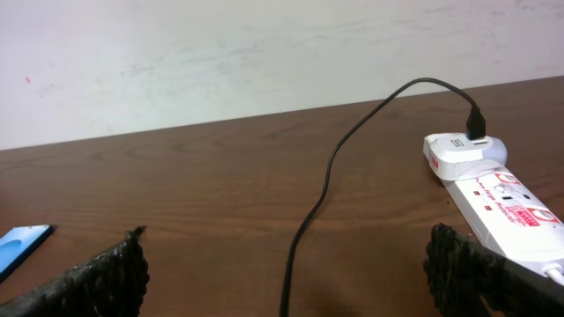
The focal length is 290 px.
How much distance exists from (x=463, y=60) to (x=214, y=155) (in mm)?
504

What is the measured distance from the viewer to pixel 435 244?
9.2cm

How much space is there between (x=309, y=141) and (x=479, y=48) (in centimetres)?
36.5

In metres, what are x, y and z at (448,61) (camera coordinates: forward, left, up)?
(0.543, -0.323, 0.184)

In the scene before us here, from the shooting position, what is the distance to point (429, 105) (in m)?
0.522

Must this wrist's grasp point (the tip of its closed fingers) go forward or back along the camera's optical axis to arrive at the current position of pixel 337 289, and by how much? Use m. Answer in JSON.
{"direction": "forward", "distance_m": 0.165}

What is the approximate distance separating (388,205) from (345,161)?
108mm

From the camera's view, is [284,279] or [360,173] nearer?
[284,279]

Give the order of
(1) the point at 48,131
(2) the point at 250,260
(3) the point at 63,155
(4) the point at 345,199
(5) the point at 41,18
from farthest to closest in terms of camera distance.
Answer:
(1) the point at 48,131 > (3) the point at 63,155 > (5) the point at 41,18 > (4) the point at 345,199 > (2) the point at 250,260

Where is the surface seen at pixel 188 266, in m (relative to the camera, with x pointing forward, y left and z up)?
(0.316, 0.101, -0.122)

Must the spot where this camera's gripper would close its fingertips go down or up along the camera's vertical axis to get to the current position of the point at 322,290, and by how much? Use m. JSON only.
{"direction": "down", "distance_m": 0.087}

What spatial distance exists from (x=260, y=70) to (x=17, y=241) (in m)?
0.484

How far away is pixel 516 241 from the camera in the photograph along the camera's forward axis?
238 mm

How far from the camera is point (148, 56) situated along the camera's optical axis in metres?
0.599

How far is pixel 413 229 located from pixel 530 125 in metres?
0.277

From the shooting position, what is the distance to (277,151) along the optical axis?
49.1cm

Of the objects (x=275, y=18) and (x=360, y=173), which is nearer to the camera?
(x=360, y=173)

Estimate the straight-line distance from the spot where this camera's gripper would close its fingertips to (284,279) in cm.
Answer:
20.2

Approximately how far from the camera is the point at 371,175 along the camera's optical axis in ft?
1.262

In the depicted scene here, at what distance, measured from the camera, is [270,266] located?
0.966 ft

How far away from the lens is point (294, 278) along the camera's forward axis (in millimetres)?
277

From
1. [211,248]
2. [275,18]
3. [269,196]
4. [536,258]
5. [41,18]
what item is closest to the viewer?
[536,258]

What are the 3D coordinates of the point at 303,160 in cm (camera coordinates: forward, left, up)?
(45.0, -3.8, -0.6)

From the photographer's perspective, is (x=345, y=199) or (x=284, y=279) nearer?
(x=284, y=279)

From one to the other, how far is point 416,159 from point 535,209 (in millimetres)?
148

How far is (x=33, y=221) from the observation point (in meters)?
0.458

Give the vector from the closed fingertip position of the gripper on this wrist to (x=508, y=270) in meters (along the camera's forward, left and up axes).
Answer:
(-0.027, -0.055, 0.008)
